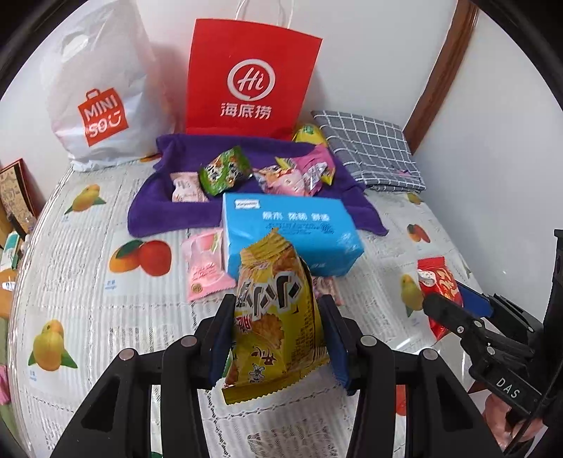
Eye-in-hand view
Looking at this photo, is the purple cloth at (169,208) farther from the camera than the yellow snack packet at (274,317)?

yes

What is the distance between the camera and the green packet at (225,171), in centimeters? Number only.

30

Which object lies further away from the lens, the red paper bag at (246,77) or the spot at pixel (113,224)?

red paper bag at (246,77)

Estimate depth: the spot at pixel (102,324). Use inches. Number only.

6

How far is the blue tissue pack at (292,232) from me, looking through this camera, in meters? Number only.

0.22

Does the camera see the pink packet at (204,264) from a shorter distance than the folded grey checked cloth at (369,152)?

yes

